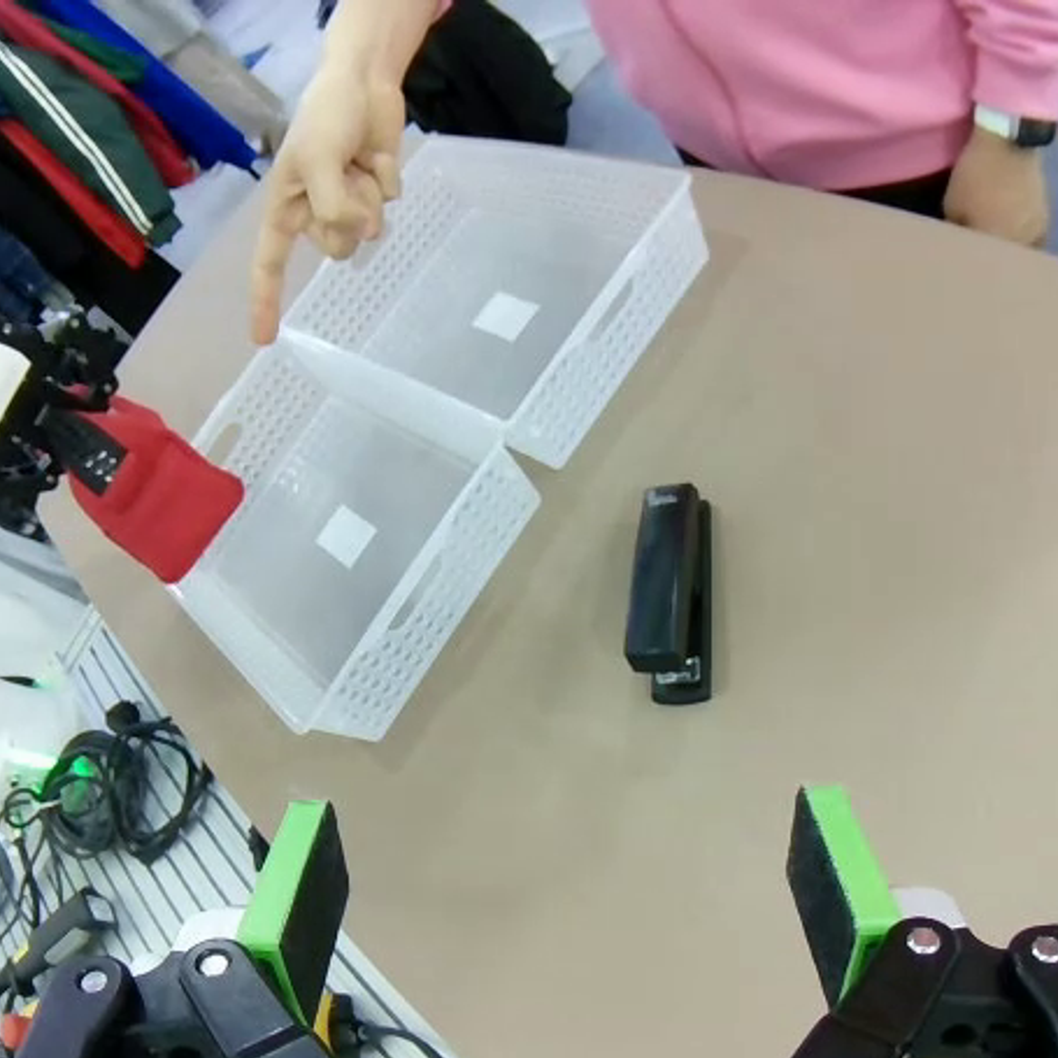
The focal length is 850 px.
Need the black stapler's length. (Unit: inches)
Roughly 4.6in.
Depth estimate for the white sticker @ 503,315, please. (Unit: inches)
I'd estimate 25.0in.
